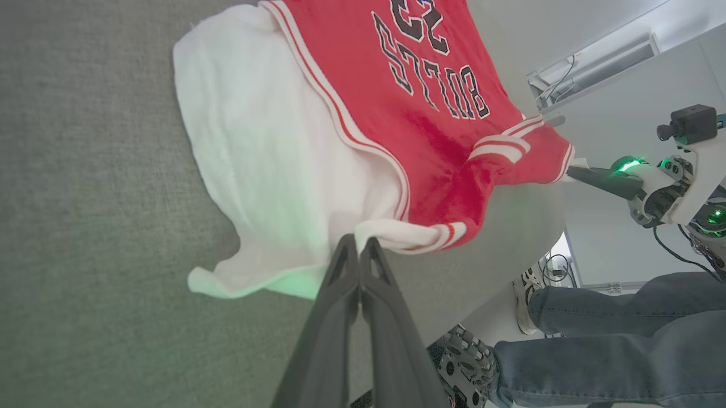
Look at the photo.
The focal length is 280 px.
Q1. Are the camera and point <215, 264> separated by more than 100 millimeters? Yes or no?
A1. yes

Q2. Are the camera and point <193, 233> separated by more than 220 millimeters? Yes or no?
A2. no

Q3. Are the camera and point <143, 86> separated by more than 200 millimeters? Yes or no?
A3. no

Q4. Are the camera and point <399, 59> separated by more than 90 millimeters? Yes or no?
A4. yes

Q5. Are the camera and point <425, 281> separated by more than 100 millimeters? Yes or no?
A5. yes

Q6. Are the camera and point <173, 347> separated by more than 68 millimeters? Yes or no?
A6. yes

